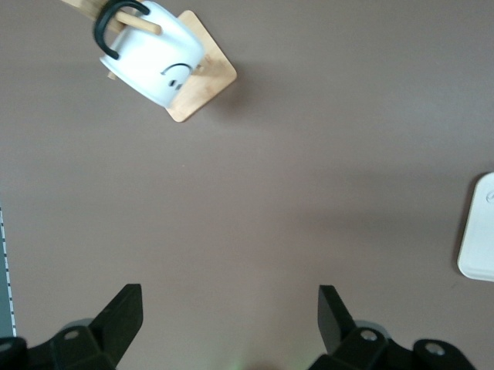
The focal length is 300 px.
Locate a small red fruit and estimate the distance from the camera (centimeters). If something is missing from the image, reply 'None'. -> None
Say the move that gets the fingers lined up with the cup @ x=154, y=55. (in centimeters)
If something is missing from the image, reply 'None'. -> left by 9.4 centimeters, up by 19.2 centimeters
